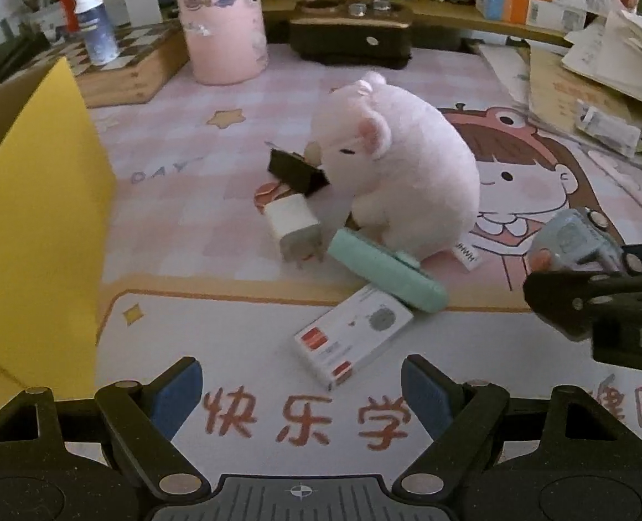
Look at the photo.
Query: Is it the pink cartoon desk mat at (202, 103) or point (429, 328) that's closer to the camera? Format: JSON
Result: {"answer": "point (429, 328)"}
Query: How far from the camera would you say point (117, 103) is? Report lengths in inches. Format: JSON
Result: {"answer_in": 15.4}
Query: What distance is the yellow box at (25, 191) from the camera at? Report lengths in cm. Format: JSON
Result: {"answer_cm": 16.2}
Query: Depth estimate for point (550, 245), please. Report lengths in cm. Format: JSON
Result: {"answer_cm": 16.7}
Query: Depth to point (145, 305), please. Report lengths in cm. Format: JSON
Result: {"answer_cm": 22.9}
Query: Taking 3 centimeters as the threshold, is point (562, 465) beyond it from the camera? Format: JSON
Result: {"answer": true}
